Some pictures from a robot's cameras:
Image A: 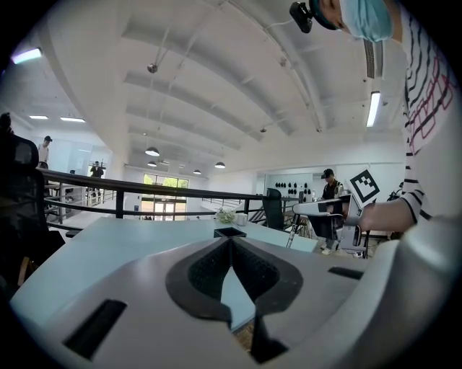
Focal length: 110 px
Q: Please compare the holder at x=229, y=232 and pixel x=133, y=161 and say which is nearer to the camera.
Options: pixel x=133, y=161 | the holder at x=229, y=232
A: the holder at x=229, y=232
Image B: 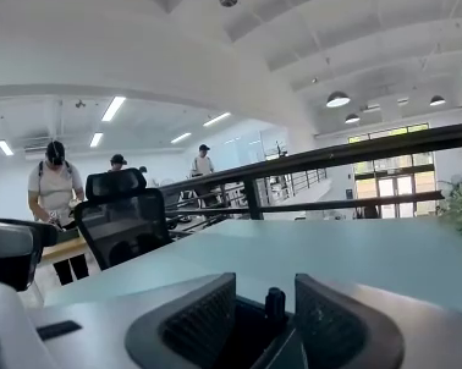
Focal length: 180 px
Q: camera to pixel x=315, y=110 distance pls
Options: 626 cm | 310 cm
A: 626 cm
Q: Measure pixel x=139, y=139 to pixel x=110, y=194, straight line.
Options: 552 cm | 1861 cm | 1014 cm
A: 552 cm
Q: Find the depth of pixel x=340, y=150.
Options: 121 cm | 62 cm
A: 62 cm
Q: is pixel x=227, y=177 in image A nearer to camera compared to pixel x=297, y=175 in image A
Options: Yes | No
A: No
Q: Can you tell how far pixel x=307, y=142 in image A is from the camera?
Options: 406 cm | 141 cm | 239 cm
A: 406 cm
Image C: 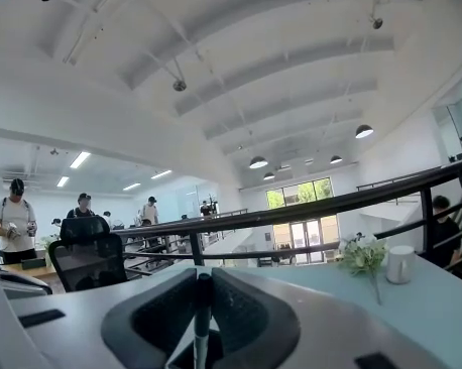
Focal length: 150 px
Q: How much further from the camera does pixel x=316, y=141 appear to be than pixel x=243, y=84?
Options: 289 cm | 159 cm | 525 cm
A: 289 cm
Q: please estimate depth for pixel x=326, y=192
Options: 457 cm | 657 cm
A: 657 cm
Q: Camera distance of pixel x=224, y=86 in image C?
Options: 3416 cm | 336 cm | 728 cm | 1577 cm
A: 336 cm
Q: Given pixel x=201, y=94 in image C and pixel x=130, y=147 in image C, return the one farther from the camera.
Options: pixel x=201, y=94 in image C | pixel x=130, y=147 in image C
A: pixel x=201, y=94 in image C
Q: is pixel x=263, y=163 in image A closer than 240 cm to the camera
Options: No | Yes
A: No
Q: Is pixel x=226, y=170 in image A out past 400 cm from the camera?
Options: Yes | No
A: Yes
